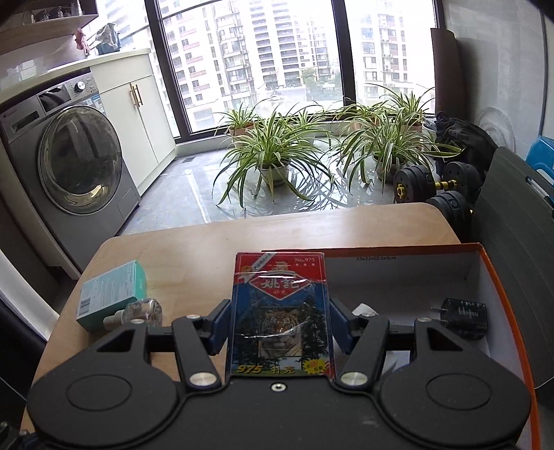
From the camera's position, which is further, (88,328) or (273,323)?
(88,328)

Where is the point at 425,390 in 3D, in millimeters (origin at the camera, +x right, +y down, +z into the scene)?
(34, 35, 46)

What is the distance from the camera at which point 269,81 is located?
4.742ft

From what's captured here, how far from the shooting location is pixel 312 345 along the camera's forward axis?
114 mm

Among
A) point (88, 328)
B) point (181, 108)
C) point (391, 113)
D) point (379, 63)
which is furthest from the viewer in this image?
point (181, 108)

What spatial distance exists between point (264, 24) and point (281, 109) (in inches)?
24.27

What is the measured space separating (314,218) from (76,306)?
382 millimetres

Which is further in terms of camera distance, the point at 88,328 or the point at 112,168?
the point at 112,168

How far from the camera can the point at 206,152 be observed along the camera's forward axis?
172.0cm

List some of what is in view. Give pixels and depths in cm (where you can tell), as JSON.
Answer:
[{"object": "blue stool", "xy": [541, 152]}, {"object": "black charger plug", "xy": [462, 319], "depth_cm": 17.6}, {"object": "playing card pack", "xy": [280, 311], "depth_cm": 12.7}, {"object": "orange-rimmed cardboard box", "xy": [398, 273], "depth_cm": 23.0}, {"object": "dark grey board", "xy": [512, 215]}, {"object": "washing machine", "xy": [69, 163], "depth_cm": 74.8}]

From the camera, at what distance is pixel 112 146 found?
0.971m

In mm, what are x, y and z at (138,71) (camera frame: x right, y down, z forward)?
(-876, -1072, 1163)

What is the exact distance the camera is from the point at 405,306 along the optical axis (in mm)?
220

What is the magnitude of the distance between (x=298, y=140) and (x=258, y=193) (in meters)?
0.317

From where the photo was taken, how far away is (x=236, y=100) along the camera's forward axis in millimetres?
1551

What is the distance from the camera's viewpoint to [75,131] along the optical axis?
0.751m

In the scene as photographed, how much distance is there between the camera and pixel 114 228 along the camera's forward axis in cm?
107.0

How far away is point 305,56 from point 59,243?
166.8 centimetres
